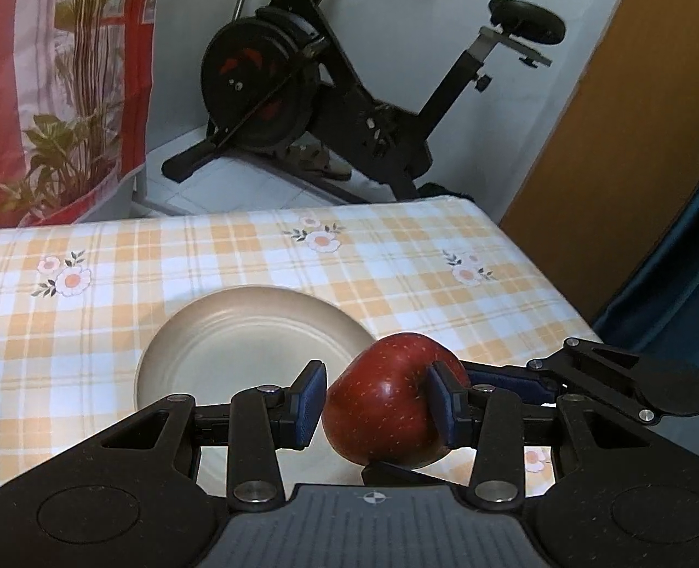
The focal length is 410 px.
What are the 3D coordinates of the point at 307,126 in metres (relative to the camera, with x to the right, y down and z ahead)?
(-0.140, -0.501, 1.236)

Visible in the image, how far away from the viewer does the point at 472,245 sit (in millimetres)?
516

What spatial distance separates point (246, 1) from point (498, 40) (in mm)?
997

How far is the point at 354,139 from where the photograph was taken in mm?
1195

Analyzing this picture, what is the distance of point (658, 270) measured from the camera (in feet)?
2.260

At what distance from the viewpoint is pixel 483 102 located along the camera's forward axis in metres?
1.202

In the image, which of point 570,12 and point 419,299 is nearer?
point 419,299

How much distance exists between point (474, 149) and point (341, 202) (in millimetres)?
501

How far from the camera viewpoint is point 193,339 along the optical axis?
30.6 cm

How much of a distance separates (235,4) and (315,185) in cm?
78.9

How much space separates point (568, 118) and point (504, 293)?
1.428 feet

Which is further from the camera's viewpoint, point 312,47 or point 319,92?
point 319,92

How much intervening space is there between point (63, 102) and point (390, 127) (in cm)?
85.6

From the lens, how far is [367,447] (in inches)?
5.80

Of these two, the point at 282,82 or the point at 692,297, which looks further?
the point at 282,82

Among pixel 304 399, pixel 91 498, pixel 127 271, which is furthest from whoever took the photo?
pixel 127 271

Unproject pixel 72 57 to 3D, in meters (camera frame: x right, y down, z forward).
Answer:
(-0.519, -0.408, 0.538)

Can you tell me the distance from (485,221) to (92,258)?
51.3cm

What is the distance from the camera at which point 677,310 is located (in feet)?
1.798

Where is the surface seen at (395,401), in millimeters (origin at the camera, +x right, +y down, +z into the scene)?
(17, 43, 145)

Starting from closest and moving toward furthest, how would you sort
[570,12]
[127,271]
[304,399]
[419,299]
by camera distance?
[304,399], [127,271], [419,299], [570,12]

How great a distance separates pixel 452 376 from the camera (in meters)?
0.131

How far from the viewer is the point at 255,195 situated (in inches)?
51.74
